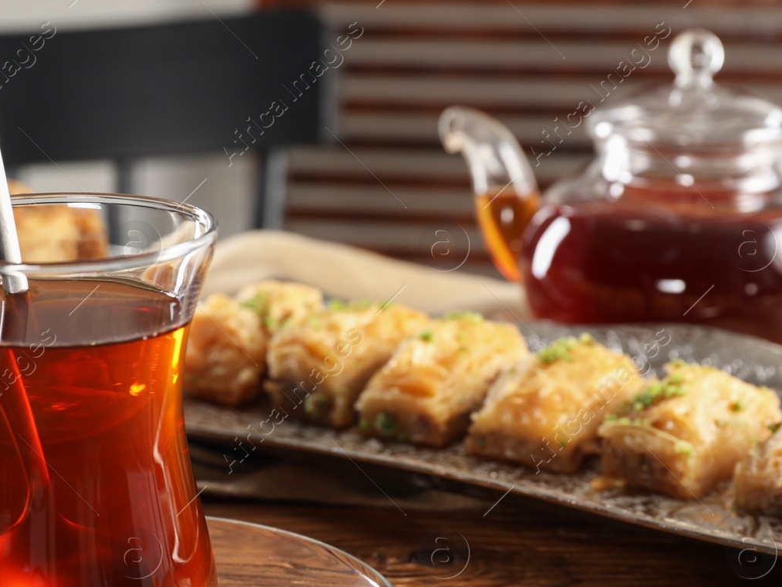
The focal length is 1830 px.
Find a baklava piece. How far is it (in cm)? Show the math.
Location: (554, 404)
Edge pixels: (472, 453), (631, 359)
Span in pixels = √((631 - 472)² + (453 - 359)²) = 185 px
Real span ≈ 4.6 cm
Depth = focal length · real span / span in pixels = 1830 · 4.6 / 185 = 45.5 cm
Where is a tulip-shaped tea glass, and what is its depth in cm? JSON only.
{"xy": [64, 452], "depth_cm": 31.7}
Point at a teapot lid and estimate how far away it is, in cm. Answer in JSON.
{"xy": [695, 107], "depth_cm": 54.6}
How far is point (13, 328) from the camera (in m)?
0.31
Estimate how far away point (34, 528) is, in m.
0.32
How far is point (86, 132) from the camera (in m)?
0.69
